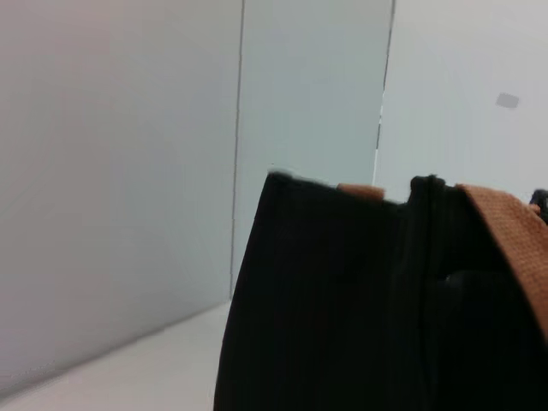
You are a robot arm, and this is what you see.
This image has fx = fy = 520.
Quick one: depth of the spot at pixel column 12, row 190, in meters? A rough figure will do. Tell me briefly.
The distance between the lens and the spot at pixel column 12, row 190 is 0.38m.
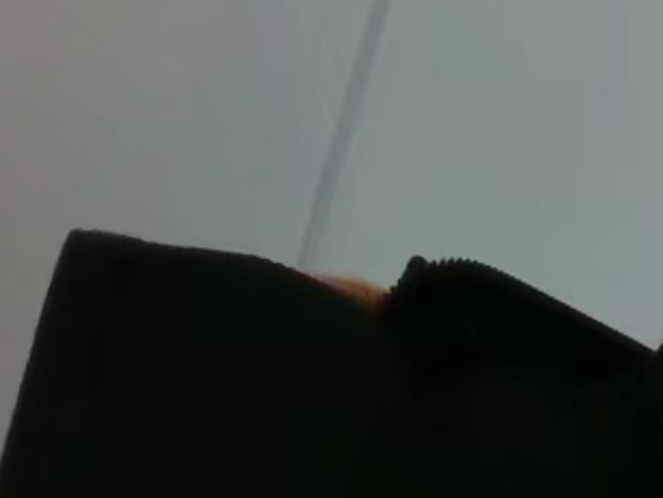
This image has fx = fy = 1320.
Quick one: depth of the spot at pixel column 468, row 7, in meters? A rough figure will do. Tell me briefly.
The distance between the lens and the spot at pixel column 468, row 7 is 0.56m.
